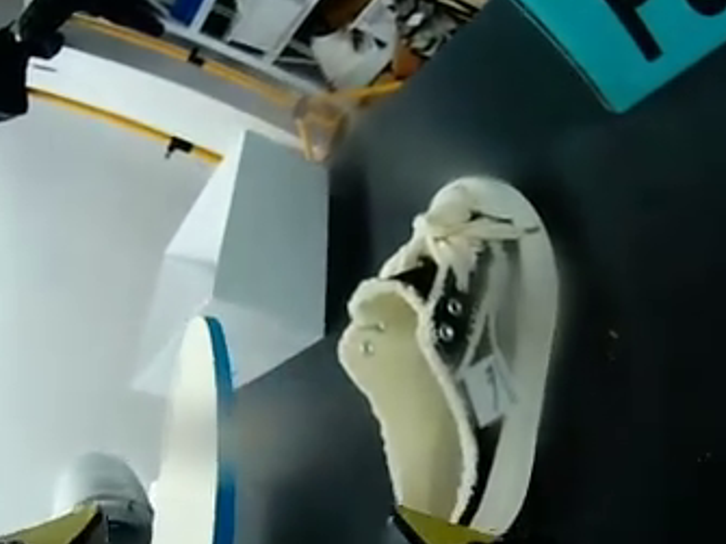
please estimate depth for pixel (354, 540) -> Maybe 0.345 meters.
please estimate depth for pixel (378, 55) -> Maybe 2.270 meters.
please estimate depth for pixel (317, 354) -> Maybe 0.519 meters.
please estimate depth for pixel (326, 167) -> Maybe 0.679 meters.
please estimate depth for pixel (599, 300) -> Maybe 0.268 meters.
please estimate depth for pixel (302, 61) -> Maybe 2.508 meters.
